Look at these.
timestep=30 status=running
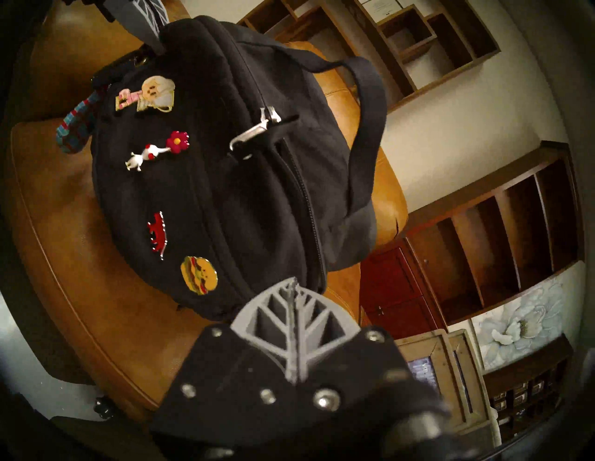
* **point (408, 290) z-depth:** 151.1 centimeters
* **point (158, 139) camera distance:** 16.3 centimeters
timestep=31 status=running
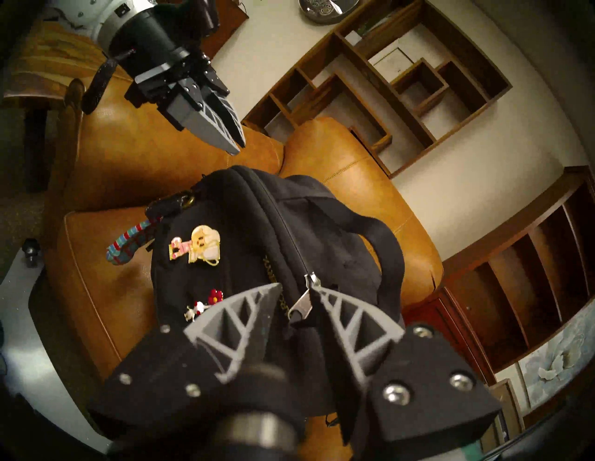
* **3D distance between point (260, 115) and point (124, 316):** 190.0 centimeters
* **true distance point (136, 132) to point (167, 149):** 7.1 centimeters
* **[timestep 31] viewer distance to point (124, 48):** 16.8 centimeters
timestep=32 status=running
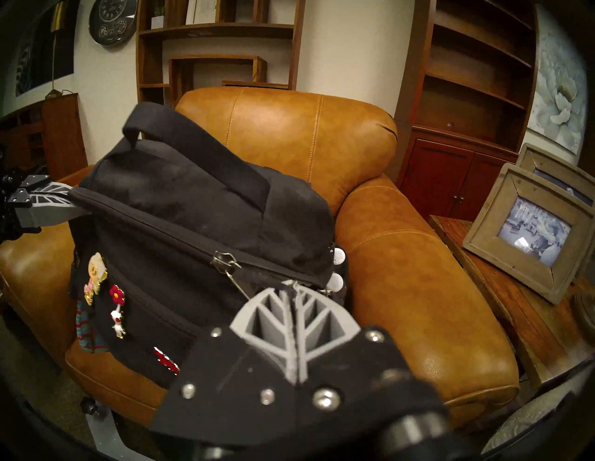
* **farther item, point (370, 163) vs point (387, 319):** point (370, 163)
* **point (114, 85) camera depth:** 159.0 centimeters
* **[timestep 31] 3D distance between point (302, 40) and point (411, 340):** 234.5 centimeters
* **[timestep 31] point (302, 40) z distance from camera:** 176.0 centimeters
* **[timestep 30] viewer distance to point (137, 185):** 17.0 centimeters
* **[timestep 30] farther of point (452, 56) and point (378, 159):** point (452, 56)
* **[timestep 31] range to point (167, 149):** 43.1 centimeters
